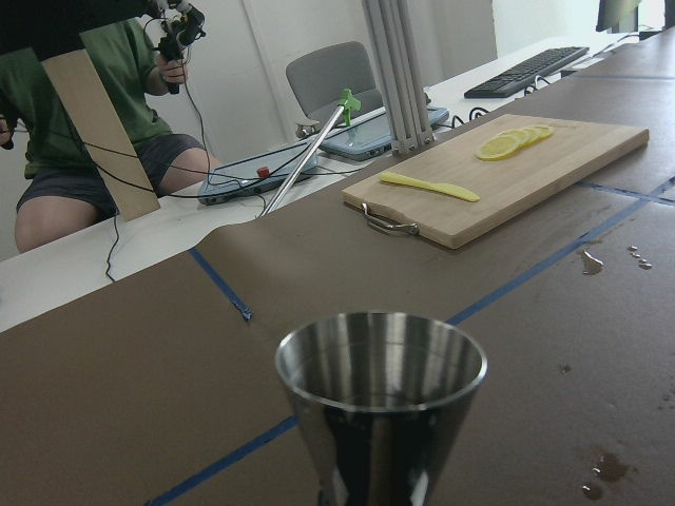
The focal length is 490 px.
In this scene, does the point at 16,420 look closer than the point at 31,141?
Yes

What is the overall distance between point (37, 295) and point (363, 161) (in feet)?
2.436

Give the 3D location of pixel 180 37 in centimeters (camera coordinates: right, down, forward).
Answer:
(-40.0, -55.7, 124.8)

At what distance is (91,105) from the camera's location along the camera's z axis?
43.88 inches

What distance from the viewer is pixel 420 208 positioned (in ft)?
1.917

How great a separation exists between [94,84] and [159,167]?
1.282 feet

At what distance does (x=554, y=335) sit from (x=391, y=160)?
0.470 m

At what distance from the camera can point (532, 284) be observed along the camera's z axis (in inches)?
17.02

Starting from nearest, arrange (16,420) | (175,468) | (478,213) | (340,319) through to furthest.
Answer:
(340,319)
(175,468)
(16,420)
(478,213)

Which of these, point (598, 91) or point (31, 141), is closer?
point (598, 91)

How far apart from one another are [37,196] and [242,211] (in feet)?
2.248

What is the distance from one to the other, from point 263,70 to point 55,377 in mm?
2431

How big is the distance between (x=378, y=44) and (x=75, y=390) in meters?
0.595

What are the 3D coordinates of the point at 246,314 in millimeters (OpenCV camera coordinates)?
(-95, 61, 506)

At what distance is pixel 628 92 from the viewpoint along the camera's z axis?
805 mm

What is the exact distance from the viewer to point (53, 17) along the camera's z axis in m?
1.027

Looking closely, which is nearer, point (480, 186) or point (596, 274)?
point (596, 274)

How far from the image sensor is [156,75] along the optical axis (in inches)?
61.48

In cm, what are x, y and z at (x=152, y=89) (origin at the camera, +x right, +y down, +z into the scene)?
(-60.0, -53.9, 158.5)

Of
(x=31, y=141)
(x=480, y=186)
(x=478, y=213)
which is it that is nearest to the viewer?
(x=478, y=213)

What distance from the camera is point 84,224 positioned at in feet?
4.389

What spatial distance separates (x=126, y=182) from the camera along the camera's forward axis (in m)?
1.193

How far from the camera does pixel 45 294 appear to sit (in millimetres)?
951
